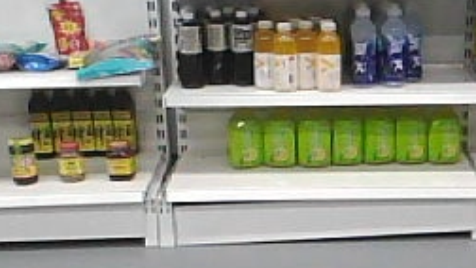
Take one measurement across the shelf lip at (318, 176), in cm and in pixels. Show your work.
Real size ≈ 87.6 cm
Opposite edges: (166, 179), (474, 173)
Size in pixels = √((474 - 166)² + (179 - 173)²) = 308 px
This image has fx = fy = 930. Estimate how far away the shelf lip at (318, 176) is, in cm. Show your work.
Depth = focal length · real size / size in pixels = 930 · 87.6 / 308 = 264.5 cm
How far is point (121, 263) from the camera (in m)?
2.503
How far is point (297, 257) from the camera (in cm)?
252.0
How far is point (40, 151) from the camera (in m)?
2.664
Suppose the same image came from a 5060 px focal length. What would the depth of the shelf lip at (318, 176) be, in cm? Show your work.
Depth = focal length · real size / size in pixels = 5060 · 87.6 / 308 = 1439.1 cm
